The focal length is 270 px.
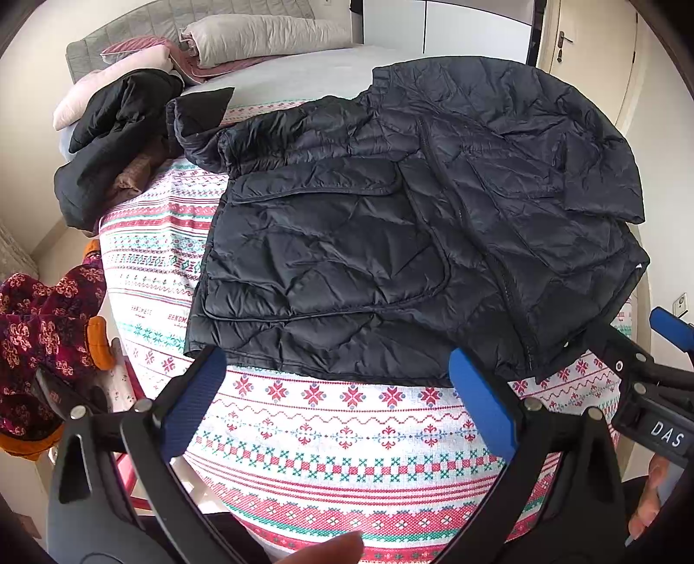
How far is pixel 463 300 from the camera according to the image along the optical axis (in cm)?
17.4

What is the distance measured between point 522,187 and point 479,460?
0.284 m

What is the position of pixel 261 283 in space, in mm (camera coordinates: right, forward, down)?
(-62, 205, 5)

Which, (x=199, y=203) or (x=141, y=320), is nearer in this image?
(x=141, y=320)

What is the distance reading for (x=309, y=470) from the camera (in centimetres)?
15.3

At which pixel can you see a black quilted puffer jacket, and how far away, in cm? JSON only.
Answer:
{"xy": [391, 242], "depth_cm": 21.1}

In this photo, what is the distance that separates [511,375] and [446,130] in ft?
1.029

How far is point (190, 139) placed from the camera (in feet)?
0.887

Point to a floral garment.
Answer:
[39, 330]

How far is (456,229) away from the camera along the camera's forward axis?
0.229 metres

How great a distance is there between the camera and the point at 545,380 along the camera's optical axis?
169 mm

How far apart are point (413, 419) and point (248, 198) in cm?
25.7

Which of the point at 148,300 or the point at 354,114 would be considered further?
the point at 354,114

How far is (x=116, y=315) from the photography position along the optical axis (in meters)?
0.233

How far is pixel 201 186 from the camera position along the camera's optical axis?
13.81 inches

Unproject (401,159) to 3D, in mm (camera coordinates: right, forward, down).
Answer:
(79, 308, -150)

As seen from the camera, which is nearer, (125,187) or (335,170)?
(335,170)

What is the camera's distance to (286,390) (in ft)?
0.611

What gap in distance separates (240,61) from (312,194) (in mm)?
1269
